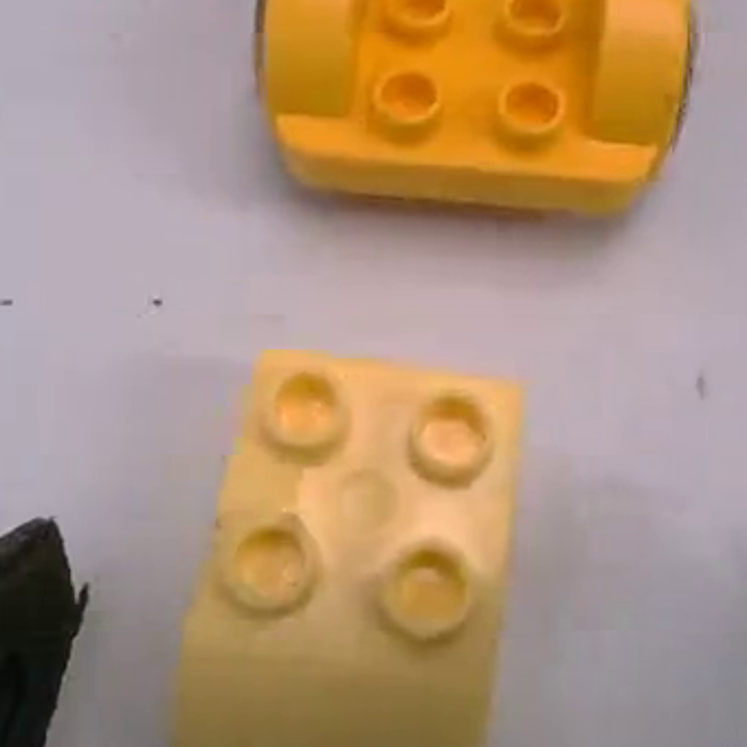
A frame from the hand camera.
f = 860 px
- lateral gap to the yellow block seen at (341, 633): Left: 1.1 centimetres.
